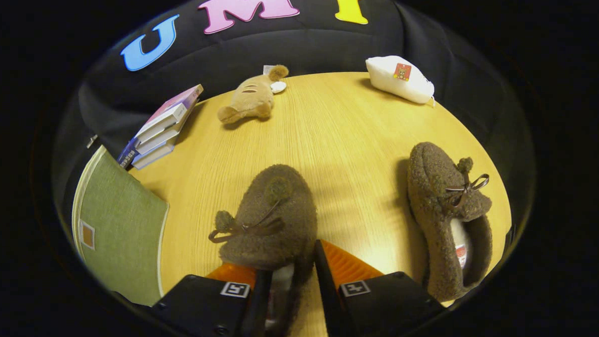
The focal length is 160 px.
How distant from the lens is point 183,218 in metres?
0.207

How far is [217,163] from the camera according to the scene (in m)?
0.277

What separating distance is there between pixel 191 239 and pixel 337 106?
0.400 m

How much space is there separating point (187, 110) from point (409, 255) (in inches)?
22.66

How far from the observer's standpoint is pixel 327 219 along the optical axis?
0.586ft

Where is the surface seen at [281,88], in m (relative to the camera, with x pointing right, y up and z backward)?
(-0.048, 0.252, -0.403)

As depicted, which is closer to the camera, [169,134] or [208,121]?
[169,134]

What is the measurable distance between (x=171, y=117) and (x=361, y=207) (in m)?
0.417

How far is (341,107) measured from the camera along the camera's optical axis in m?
0.339

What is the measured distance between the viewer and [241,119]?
36.2cm

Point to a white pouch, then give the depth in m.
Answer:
(400,79), 0.266 m

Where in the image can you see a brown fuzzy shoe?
(271, 216)

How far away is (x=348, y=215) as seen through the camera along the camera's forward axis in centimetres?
17.8

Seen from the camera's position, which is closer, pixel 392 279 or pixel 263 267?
pixel 392 279

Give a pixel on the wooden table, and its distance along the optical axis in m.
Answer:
[342, 140], 0.265 m

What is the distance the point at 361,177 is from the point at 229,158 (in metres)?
0.224

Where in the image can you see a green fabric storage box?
(120, 231)

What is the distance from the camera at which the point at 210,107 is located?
47.3 cm

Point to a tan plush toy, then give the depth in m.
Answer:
[249,100], 0.309 m

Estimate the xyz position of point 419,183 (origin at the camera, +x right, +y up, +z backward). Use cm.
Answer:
(12.7, -1.6, -14.0)

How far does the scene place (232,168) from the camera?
0.261 metres

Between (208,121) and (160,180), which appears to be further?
(208,121)
